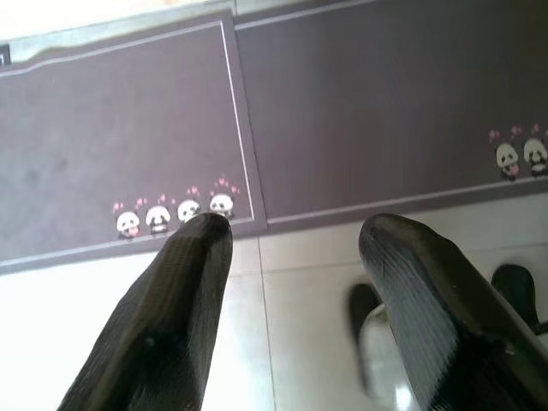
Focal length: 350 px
Input: How far back from the lens is the point at (218, 26)? (in centimeters)
Output: 69.5 centimetres.
Input: From this vantage point, how far off is the point at (40, 67)? (in centimeters)
Output: 74.2 centimetres.
Input: closest to cam between the point at (457, 272) and the point at (139, 246)?
Output: The point at (457, 272).
Input: How far away from the viewer does the point at (338, 357) sit? (in centimeters)
Output: 61.9 centimetres.
